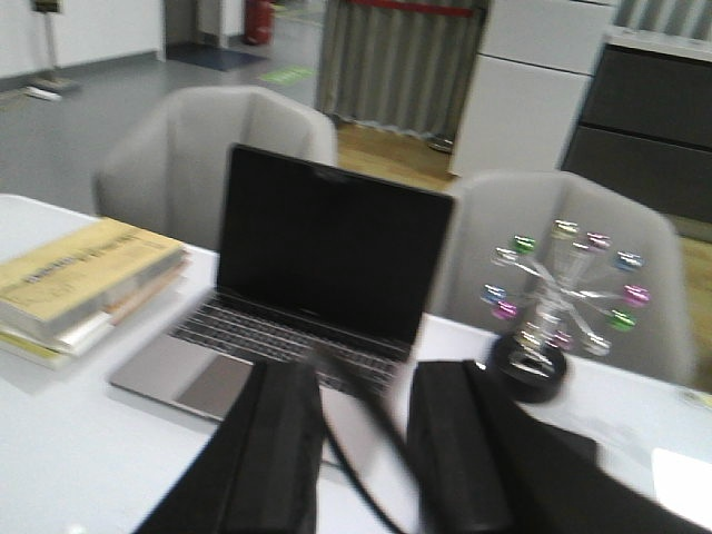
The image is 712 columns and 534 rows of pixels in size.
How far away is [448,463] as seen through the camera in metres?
0.082

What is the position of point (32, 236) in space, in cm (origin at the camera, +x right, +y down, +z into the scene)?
(-48.5, -2.7, 83.9)

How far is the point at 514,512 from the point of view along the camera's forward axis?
0.071m

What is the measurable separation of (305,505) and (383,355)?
615mm

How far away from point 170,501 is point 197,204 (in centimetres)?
111.3

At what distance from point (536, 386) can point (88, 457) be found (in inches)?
18.96

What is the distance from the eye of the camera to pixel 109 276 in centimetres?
65.7

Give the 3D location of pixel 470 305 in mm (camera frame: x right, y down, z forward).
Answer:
(192, 83, 895)

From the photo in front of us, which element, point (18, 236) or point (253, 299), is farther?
point (18, 236)

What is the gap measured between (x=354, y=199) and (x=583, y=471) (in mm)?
597

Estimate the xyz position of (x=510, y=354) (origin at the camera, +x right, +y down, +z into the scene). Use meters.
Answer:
(0.195, 0.124, 0.680)

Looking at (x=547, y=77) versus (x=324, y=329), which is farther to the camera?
(x=547, y=77)

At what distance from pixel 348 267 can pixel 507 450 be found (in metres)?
0.617

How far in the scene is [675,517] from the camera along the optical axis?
6.3 centimetres

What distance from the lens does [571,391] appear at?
684 millimetres

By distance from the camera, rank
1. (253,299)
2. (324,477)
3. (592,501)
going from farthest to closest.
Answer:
(253,299), (324,477), (592,501)

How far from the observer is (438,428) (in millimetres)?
90

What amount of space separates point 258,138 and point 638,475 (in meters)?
0.850

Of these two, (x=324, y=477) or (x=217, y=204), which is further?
(x=217, y=204)

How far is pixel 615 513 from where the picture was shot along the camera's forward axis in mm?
64

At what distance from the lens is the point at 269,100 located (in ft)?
3.621

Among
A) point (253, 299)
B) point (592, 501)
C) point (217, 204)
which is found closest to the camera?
point (592, 501)

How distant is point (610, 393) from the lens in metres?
0.689
